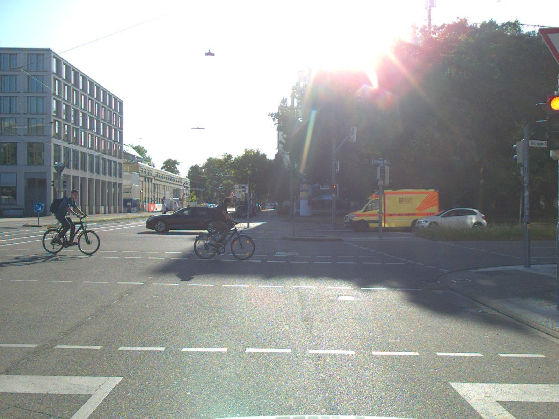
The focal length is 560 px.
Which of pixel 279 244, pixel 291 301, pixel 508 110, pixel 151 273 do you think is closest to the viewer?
pixel 291 301

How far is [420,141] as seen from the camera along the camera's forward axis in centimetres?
4131

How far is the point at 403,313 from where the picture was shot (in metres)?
8.71

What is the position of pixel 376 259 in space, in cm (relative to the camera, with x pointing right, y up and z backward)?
(296, -145, -1722)

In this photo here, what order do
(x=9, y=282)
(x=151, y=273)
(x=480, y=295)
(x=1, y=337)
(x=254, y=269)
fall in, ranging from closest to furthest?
1. (x=1, y=337)
2. (x=480, y=295)
3. (x=9, y=282)
4. (x=151, y=273)
5. (x=254, y=269)

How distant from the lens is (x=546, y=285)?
10.9m

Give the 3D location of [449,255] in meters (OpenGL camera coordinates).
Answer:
(5.52, -1.44, -18.28)

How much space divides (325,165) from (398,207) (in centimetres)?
1056

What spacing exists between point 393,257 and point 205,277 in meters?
7.31

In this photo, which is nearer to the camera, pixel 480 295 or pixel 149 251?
pixel 480 295

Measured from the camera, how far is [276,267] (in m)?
14.7

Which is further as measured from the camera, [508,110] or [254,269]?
[508,110]

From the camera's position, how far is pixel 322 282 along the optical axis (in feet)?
39.3

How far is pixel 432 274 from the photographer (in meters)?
13.6

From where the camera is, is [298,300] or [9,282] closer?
[298,300]

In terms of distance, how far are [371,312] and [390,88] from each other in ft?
125

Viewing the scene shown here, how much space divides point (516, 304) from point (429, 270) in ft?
17.3

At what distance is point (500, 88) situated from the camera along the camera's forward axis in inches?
1639

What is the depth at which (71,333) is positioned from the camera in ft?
22.6

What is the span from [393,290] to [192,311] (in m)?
4.39

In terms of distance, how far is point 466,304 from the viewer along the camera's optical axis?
9.49 meters

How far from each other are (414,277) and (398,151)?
3092cm

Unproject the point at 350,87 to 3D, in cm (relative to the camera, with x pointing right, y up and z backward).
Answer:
(576, 944, -4574)
